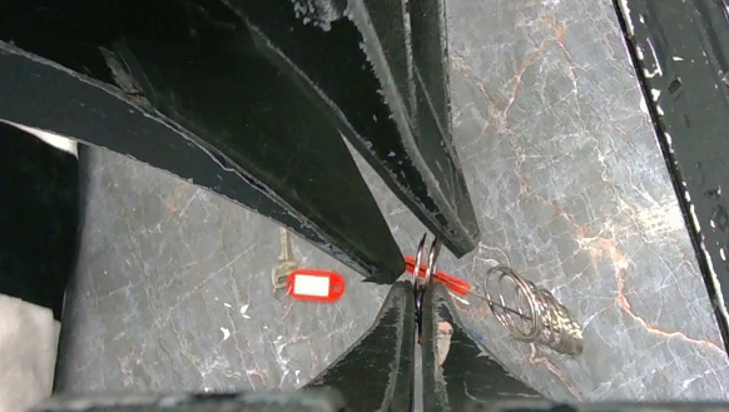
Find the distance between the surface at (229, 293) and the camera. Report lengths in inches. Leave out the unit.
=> 17.9
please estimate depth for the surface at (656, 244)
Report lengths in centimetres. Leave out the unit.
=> 31.9
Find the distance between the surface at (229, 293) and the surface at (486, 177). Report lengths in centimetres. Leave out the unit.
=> 22.9
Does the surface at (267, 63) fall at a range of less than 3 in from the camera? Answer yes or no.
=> no
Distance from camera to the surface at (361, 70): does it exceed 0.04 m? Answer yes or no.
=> yes
